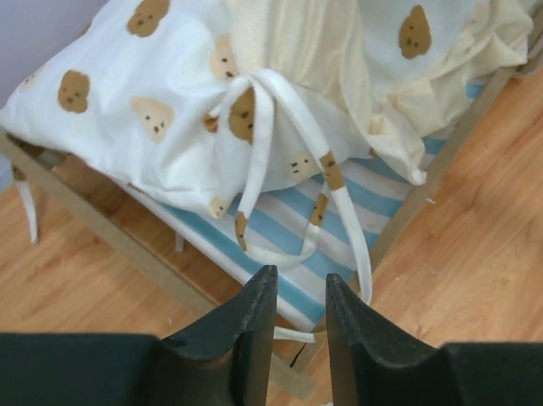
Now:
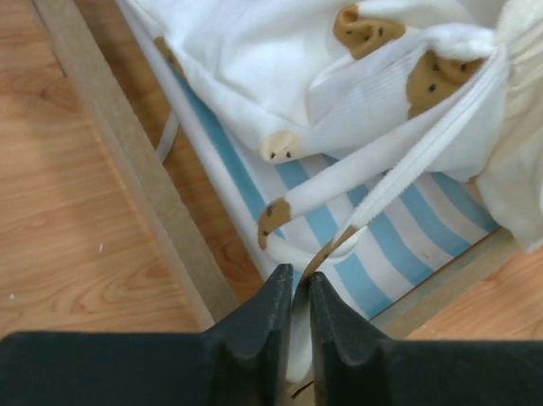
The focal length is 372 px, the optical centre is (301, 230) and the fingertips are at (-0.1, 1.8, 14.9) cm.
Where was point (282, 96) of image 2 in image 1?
[202, 178]
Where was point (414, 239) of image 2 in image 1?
[359, 218]
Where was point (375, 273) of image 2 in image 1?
[337, 256]
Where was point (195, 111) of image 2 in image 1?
[170, 212]
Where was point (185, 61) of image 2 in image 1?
[146, 188]
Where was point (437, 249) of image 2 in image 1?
[378, 216]
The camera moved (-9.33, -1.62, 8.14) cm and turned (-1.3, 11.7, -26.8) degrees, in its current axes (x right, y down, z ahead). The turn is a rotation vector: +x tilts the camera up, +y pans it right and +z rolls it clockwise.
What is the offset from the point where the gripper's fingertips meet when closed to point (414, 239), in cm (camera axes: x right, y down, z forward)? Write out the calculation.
In image 1: (359, 218)
Lens distortion: small
With the camera's turn undone = (359, 218) rotated by (1.3, -11.7, 26.8) degrees = (286, 220)
Parallax in x = 286 - 414 = -128 px
Pixels from centre = 286 - 301 = -15 px
Depth = (focal length * move right - pixels from centre * move ahead) / parallax = (372 * (-9.33) - (-15) * 8.14) / (-128) = (-3470.76 - (-122.1)) / (-128) = -3348.66 / (-128) = 26.2 cm
Right of the camera = (x - centre x) * depth / focal length = (414 - 301) * 26.2 / 372 = 8.0 cm
Down from the camera = (y - centre y) * depth / focal length = (239 - 230) * 26.2 / 372 = 0.6 cm
From the fingertips = (right, down, depth) - fingertips = (8.0, 0.6, 26.2) - (-0.1, 1.8, 14.9) = (8.1, -1.2, 11.3) cm
Is that point where the fingertips would close? no
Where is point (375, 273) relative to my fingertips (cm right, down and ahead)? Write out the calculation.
In image 1: (337, 256)
Lens distortion: small
With the camera's turn undone = (337, 256) rotated by (1.3, -11.7, 26.8) degrees = (250, 244)
Parallax in x = 250 - 375 = -125 px
Pixels from centre = 250 - 301 = -51 px
Depth = (focal length * move right - pixels from centre * move ahead) / parallax = (372 * (-9.33) - (-51) * 8.14) / (-125) = (-3470.76 - (-415.14)) / (-125) = -3055.62 / (-125) = 24.4 cm
Right of the camera = (x - centre x) * depth / focal length = (375 - 301) * 24.4 / 372 = 4.9 cm
Down from the camera = (y - centre y) * depth / focal length = (273 - 230) * 24.4 / 372 = 2.8 cm
From the fingertips = (right, down, depth) - fingertips = (4.9, 2.8, 24.4) - (-0.1, 1.8, 14.9) = (5.0, 1.0, 9.5) cm
Is that point where the fingertips would close? no
